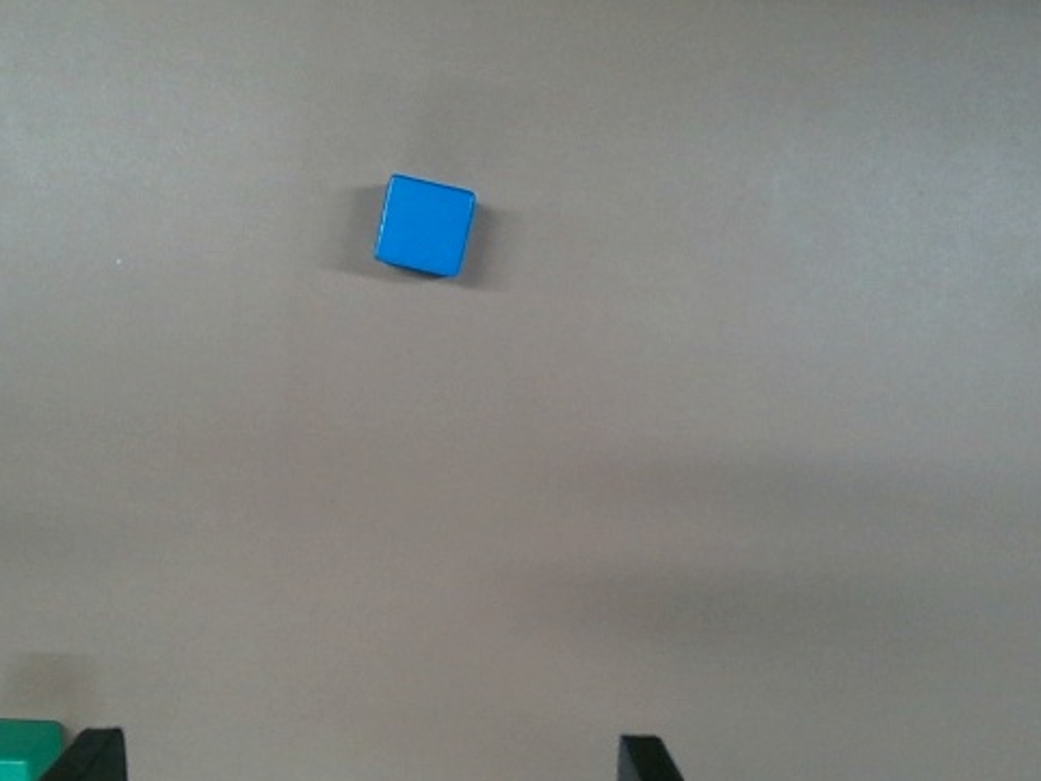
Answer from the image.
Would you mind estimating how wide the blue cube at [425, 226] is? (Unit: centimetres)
5.0 centimetres
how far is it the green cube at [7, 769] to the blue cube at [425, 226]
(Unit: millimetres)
443 millimetres
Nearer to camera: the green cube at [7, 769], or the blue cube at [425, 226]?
the blue cube
